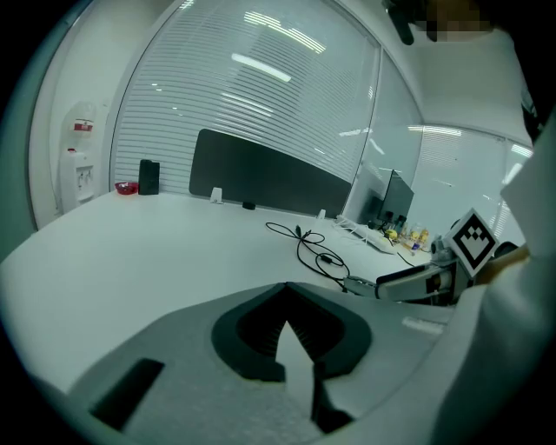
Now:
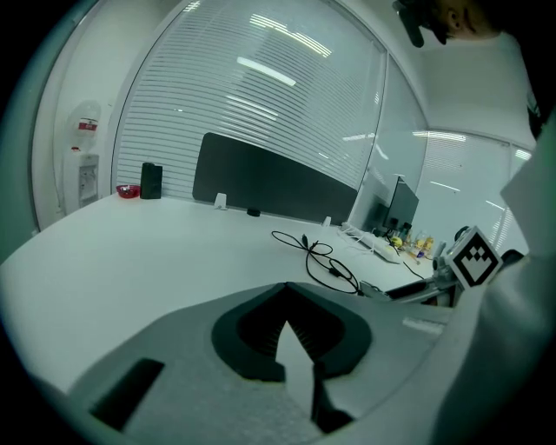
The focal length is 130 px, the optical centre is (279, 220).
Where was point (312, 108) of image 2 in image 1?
[305, 103]
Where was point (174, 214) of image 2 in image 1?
[172, 208]
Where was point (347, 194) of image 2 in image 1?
[341, 187]
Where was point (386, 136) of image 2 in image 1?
[380, 130]
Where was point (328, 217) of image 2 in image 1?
[323, 210]
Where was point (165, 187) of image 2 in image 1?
[162, 183]
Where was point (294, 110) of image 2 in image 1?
[287, 106]
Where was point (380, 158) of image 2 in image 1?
[375, 152]
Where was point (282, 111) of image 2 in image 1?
[277, 107]
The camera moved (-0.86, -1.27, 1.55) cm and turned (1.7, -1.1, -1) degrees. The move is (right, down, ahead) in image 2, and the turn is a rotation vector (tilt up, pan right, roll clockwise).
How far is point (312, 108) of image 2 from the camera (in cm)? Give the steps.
Same point in image 1: (305, 103)
Lens distortion: too large to triangulate
Depth ≈ 45.8 cm
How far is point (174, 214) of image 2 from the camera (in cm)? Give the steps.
Same point in image 1: (172, 208)
Lens distortion: too large to triangulate
Depth ≈ 30.3 cm
